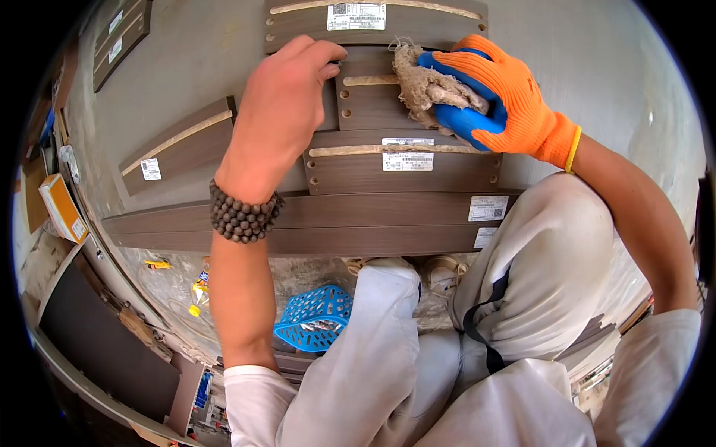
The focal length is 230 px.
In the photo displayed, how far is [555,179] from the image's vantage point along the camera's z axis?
0.17 m

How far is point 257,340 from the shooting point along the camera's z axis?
0.24m

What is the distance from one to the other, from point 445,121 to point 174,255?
2.905 feet

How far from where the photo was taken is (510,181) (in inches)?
10.38

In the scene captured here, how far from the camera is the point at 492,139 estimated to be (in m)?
0.17

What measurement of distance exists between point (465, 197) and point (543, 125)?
0.473 ft

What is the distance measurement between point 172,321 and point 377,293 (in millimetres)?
1435

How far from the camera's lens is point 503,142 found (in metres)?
0.17

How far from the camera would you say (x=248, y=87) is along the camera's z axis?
0.14 metres

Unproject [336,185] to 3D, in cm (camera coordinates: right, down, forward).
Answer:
(-3.6, -5.5, 28.2)

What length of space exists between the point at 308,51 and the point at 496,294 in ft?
0.99

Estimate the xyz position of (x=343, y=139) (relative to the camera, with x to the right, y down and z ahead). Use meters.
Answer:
(-0.025, -0.104, 0.251)

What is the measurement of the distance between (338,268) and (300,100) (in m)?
0.48

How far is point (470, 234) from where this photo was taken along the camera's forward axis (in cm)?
31.9

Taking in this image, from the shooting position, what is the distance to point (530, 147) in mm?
179

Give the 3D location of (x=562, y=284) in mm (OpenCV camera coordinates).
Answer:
(185, 52, 152)

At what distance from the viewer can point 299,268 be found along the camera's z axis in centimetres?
59.1

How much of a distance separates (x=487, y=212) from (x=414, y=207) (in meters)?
0.11
